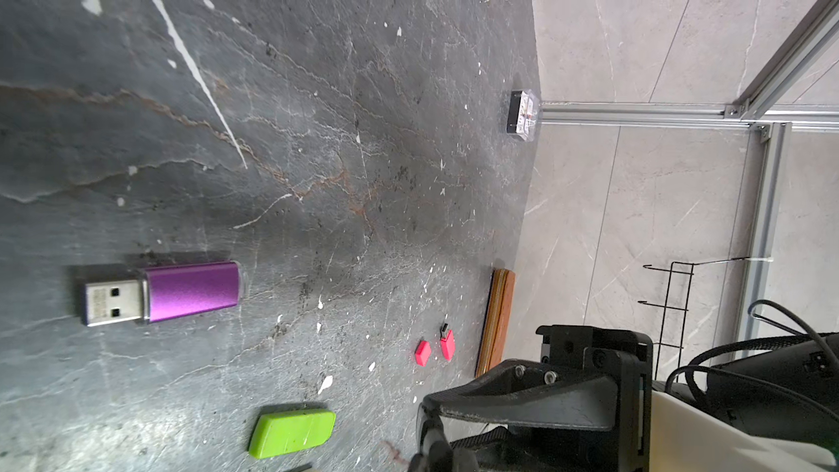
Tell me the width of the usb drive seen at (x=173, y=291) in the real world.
approximately 1.6cm
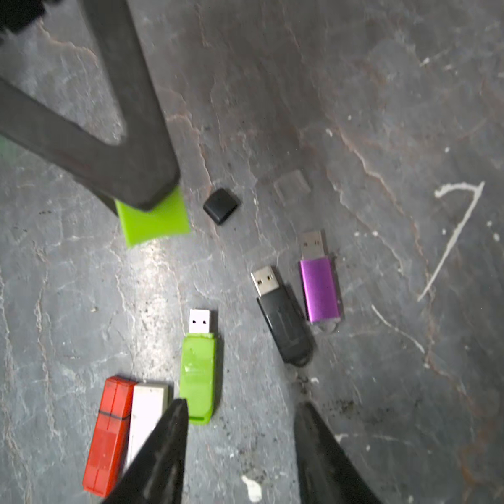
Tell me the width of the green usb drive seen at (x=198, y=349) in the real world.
approximately 1.9cm
